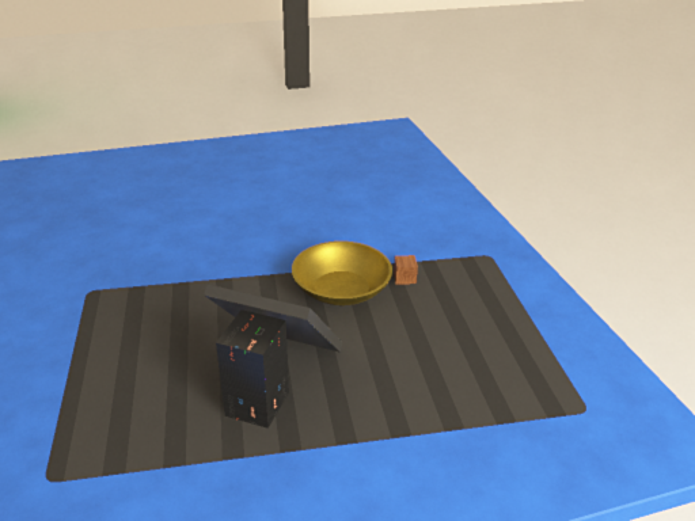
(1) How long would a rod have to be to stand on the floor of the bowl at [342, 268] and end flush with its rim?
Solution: roughly 0.032 metres
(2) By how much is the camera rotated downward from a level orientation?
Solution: roughly 34 deg
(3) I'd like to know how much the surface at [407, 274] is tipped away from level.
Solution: roughly 89 deg
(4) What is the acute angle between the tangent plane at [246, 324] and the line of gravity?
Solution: roughly 90 deg
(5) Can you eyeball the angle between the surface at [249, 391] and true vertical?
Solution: roughly 0 deg
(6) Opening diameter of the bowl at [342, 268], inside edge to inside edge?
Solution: roughly 0.127 metres
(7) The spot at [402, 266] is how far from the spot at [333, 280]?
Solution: roughly 0.098 metres
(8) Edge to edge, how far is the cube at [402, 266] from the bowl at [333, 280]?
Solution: roughly 0.009 metres
